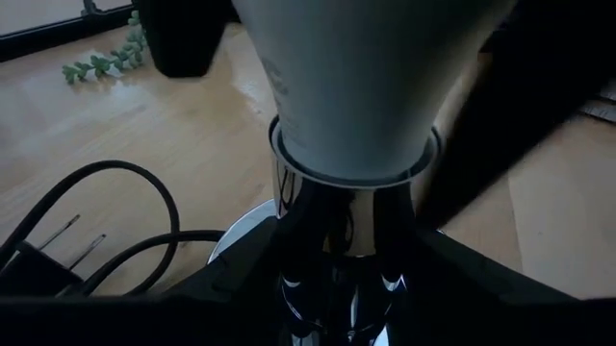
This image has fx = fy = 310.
the chrome socket located at (342, 240) or the white lightbulb located at (356, 86) nearest fingertips:
the chrome socket
